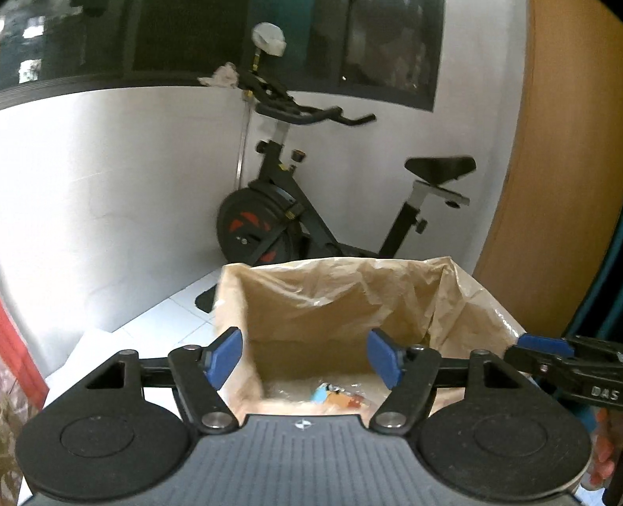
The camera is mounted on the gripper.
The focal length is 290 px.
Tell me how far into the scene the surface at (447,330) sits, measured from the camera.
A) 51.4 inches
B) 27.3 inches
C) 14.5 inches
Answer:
C)
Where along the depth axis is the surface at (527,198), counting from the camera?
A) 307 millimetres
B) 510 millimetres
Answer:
B)
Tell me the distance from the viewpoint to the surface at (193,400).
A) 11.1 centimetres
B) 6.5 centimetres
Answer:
B)
